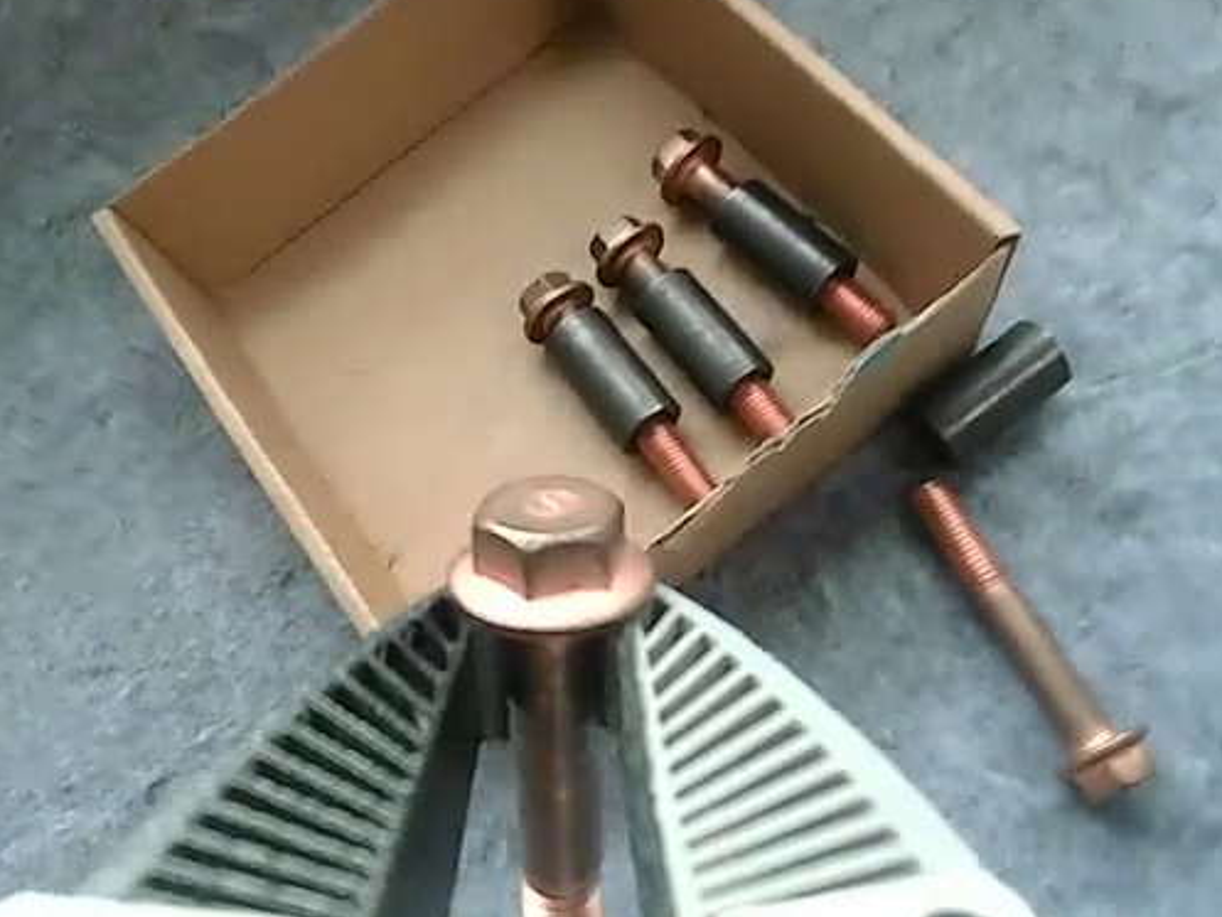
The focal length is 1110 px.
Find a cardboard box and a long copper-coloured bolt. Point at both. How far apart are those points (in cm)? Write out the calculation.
Cardboard box: pixel (333, 256), depth ≈ 31.4 cm
Long copper-coloured bolt: pixel (623, 392), depth ≈ 26.5 cm
Offset in the image plane ≈ 8.9 cm
Depth offset = 31.4 - 26.5 = 4.9 cm
Distance = √(offset in the image plane² + depth offset²) = √(8.9² + 4.9²) = 10.2 cm
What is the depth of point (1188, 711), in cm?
23.4
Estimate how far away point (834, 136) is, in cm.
25.7
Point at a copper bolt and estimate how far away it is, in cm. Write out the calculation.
Location: (1110, 760)
Edges: (927, 530), (1132, 788)
Span in pixels = √((1132 - 927)² + (788 - 530)²) = 330 px
Actual span ≈ 6.7 cm
Distance = focal length × actual span / span in pixels = 1110 × 6.7 / 330 = 22.5 cm
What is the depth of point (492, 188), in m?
0.313
